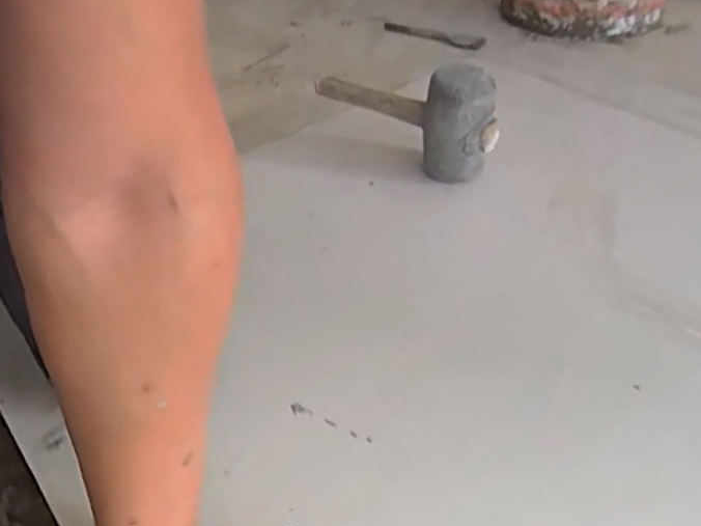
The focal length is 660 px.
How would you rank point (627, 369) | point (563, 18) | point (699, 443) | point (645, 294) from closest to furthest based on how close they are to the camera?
1. point (699, 443)
2. point (627, 369)
3. point (645, 294)
4. point (563, 18)

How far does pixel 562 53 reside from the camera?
105.3 centimetres

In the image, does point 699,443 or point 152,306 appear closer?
point 152,306

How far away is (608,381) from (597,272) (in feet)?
0.43

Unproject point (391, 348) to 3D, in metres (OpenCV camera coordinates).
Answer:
(0.041, 0.086, 0.668)

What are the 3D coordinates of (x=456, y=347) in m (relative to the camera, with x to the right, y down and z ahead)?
(0.102, 0.080, 0.635)

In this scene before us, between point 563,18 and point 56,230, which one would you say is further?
point 563,18

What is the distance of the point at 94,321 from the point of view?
27.0 centimetres

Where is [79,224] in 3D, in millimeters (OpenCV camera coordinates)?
(-105, -15, 252)

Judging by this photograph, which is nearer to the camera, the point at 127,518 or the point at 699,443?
the point at 127,518

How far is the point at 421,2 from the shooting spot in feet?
4.08

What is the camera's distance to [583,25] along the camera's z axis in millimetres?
1024

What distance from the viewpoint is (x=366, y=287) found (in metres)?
0.71

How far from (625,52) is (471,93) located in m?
0.52

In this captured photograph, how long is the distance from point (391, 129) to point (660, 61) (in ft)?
1.79

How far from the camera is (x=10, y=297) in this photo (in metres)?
0.46

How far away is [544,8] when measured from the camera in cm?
105.1

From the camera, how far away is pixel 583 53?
3.527 feet

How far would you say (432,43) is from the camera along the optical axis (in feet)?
3.43

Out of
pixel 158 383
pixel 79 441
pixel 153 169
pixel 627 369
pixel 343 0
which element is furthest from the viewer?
pixel 343 0

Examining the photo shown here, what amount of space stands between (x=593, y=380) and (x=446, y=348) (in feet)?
0.46

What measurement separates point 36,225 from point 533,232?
0.53 m

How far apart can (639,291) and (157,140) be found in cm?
50.6
